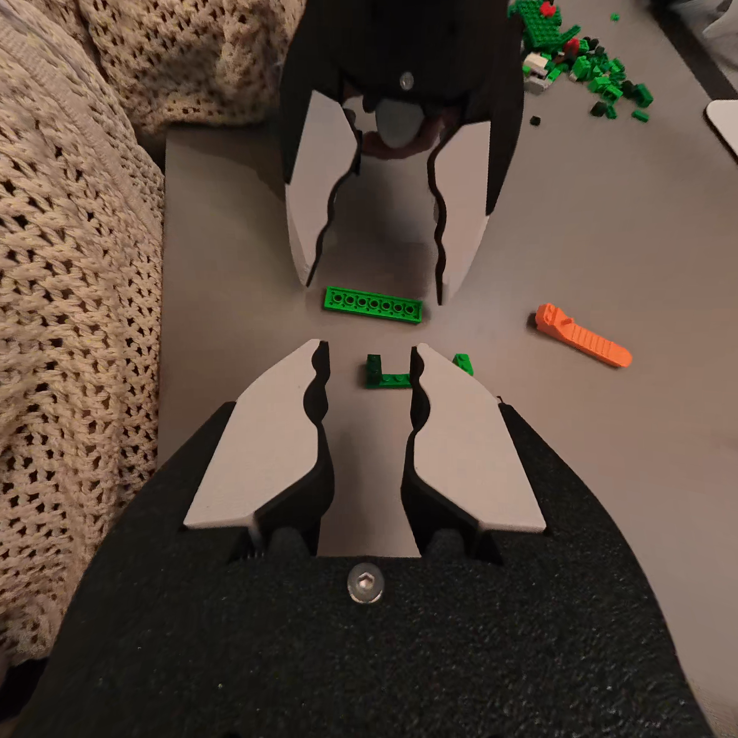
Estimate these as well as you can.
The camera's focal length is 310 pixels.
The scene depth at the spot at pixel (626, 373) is 21.9cm.
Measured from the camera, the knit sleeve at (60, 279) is 13.2cm away.
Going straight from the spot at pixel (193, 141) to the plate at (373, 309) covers 19.3cm.
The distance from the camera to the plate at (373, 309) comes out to 20.5cm.
